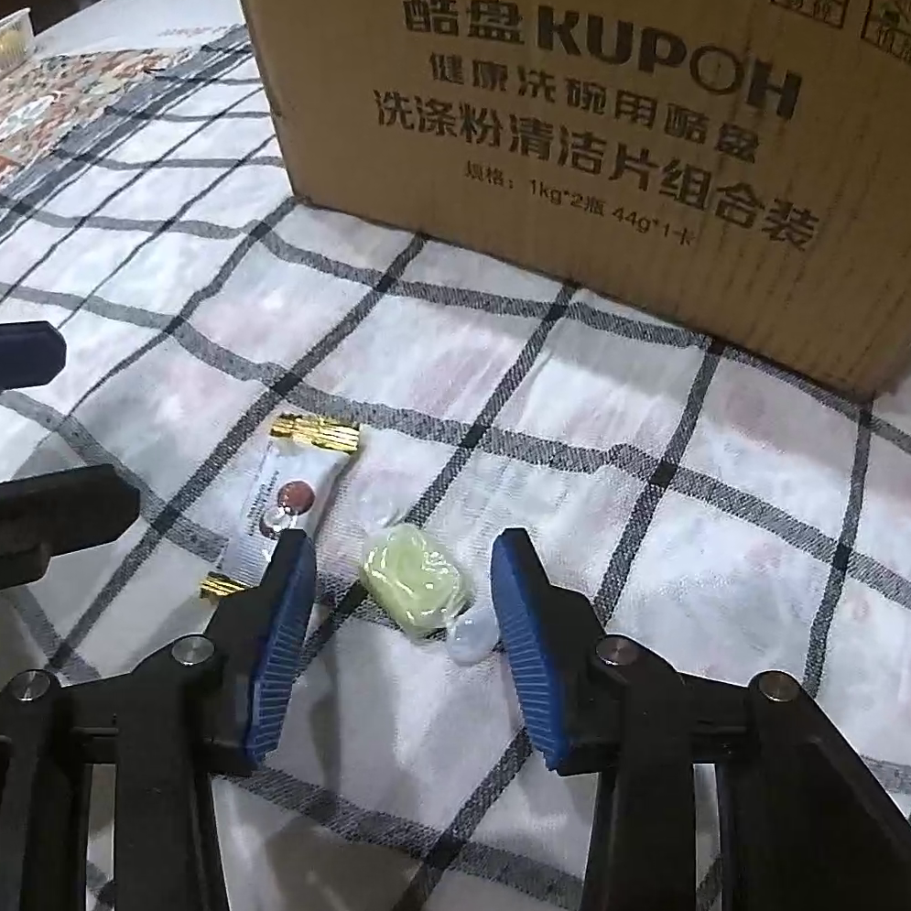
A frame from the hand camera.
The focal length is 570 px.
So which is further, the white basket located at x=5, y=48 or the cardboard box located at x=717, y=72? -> the white basket
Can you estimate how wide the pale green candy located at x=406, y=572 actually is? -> about 0.019 m
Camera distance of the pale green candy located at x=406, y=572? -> about 0.126 m
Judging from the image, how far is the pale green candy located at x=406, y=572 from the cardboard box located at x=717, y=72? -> about 0.136 m
